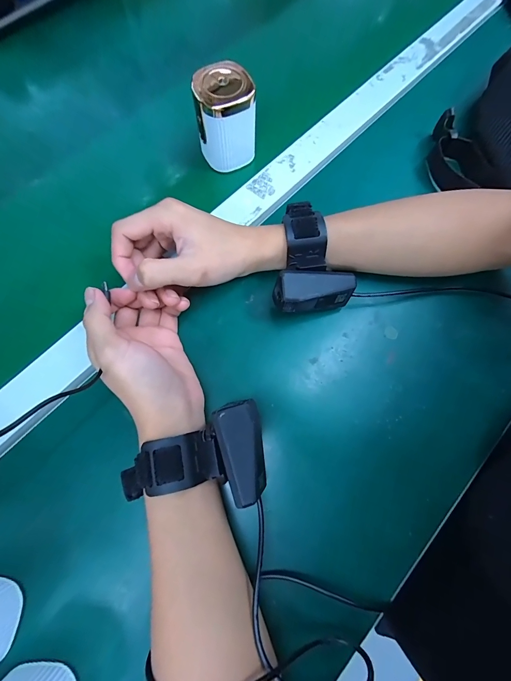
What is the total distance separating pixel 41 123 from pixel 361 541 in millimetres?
752

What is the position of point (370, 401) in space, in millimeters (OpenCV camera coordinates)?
(102, 54, 271)

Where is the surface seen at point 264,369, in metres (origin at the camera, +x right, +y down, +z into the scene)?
(0.008, 0.027, 0.281)

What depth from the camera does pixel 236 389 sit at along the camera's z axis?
0.271 meters

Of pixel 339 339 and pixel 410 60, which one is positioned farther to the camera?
pixel 410 60

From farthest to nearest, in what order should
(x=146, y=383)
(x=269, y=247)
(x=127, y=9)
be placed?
(x=127, y=9) → (x=269, y=247) → (x=146, y=383)

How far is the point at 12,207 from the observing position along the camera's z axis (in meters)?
0.578

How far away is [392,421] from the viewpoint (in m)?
0.265

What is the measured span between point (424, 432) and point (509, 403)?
85 millimetres

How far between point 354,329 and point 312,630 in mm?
237

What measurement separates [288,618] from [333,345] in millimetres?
213

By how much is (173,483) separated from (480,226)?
1.001ft

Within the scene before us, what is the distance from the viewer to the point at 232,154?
320mm

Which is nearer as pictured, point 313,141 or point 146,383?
point 146,383

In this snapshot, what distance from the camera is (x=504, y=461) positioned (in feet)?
0.840

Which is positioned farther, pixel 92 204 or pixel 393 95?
pixel 92 204

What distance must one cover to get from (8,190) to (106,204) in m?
0.164

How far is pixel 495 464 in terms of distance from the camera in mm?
258

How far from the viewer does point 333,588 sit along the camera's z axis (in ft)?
0.750

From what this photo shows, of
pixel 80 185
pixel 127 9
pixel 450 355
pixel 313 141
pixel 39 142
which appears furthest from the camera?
pixel 80 185

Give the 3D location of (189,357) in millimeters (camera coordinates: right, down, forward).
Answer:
(-59, 15, 271)

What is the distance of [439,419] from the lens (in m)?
0.270

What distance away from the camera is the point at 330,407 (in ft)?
0.891
